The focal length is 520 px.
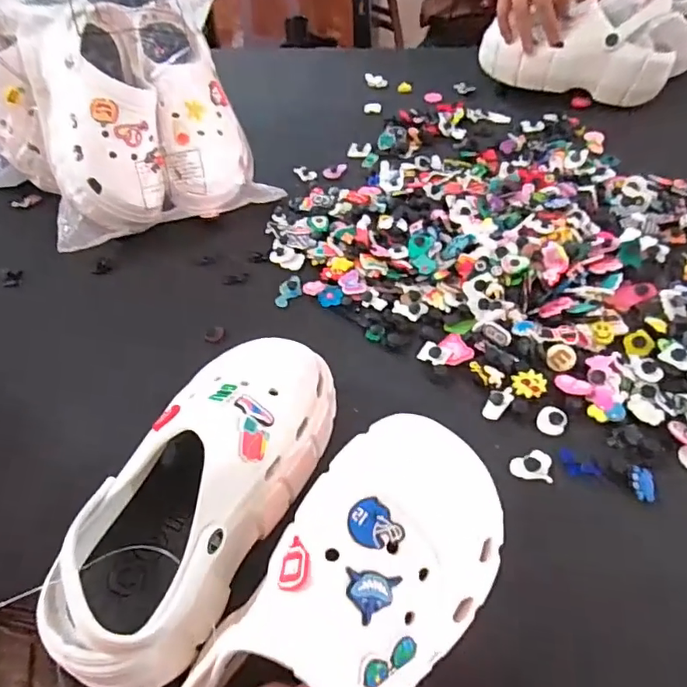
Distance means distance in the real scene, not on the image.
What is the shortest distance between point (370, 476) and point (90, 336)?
699mm

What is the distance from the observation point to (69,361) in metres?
0.806

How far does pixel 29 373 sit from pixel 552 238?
0.729 m

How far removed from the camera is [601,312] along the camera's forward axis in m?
0.493

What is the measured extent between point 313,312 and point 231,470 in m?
0.241

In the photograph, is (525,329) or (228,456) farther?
(525,329)

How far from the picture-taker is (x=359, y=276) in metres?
0.546

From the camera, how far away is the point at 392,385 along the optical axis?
470mm

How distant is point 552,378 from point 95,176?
50.2 cm

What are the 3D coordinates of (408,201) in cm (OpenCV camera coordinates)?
(7.4, -16.5, 62.3)

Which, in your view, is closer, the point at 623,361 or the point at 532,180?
the point at 623,361

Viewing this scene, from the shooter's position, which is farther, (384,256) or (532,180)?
(532,180)

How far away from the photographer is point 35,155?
613 mm

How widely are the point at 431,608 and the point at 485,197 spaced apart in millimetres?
475

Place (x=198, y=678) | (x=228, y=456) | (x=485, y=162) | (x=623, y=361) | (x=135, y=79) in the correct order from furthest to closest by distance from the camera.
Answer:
(x=485, y=162) → (x=135, y=79) → (x=623, y=361) → (x=228, y=456) → (x=198, y=678)

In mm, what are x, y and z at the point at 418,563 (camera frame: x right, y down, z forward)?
(38, 112, 265)

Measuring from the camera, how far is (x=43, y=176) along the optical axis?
631 millimetres

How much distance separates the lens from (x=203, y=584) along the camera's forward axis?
294 mm

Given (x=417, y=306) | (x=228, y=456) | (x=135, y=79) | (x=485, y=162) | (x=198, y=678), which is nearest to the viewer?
(x=198, y=678)

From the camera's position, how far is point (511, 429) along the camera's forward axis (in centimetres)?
44.0

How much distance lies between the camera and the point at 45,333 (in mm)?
766

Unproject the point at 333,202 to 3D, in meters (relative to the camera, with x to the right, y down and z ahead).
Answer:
(-0.015, -0.169, 0.634)

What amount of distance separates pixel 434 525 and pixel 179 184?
47.9 centimetres
